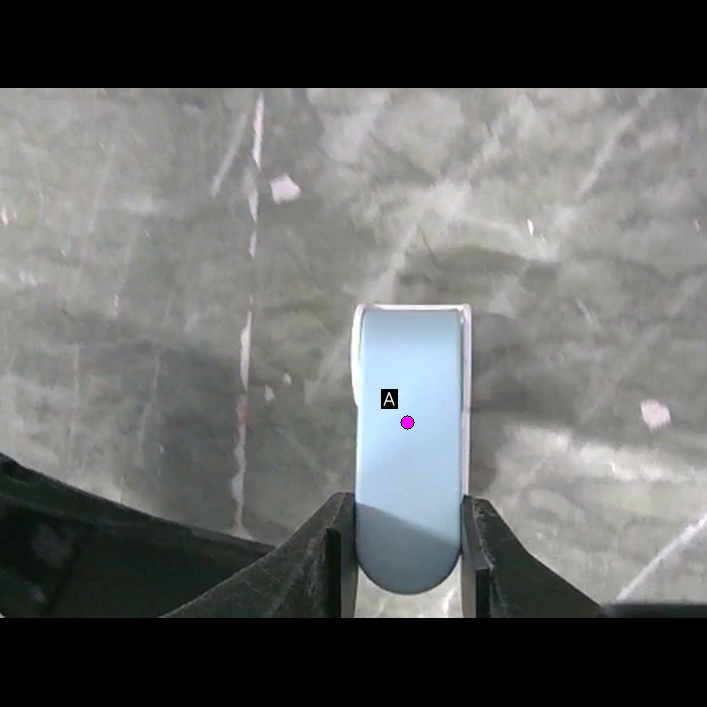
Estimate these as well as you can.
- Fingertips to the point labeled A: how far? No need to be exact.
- 2 centimeters
